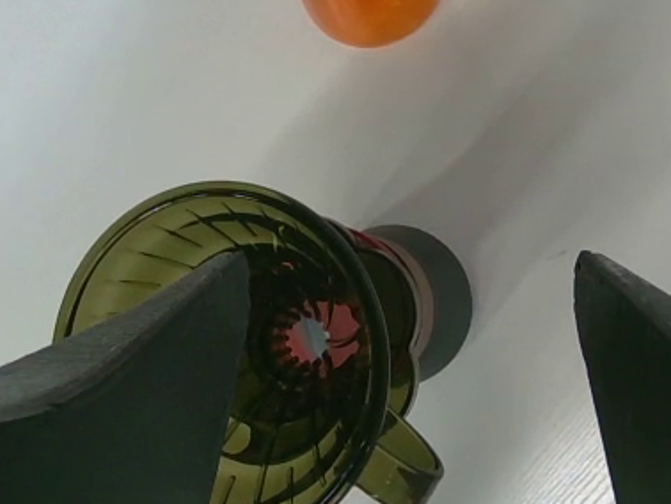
1. Can you tell if the spot at pixel column 224, row 84 is closer to the camera than the spot at pixel column 180, row 206? Answer yes or no.
No.
2. Distance of the spot at pixel column 375, row 54 from the lens?
Around 414 millimeters.
3. From where this photo was taken, how far away is the spot at pixel column 201, row 158?
Around 446 millimeters.
4. depth of the spot at pixel column 668, row 20
Around 361 millimeters.
5. Tell me which of the spot at pixel column 391, row 265 and the spot at pixel column 123, row 462 is more distant from the lens.
The spot at pixel column 391, row 265.
6. Could you tell me how far apart the spot at pixel column 375, row 54 and the spot at pixel column 201, row 158 really are?
Around 128 millimeters.
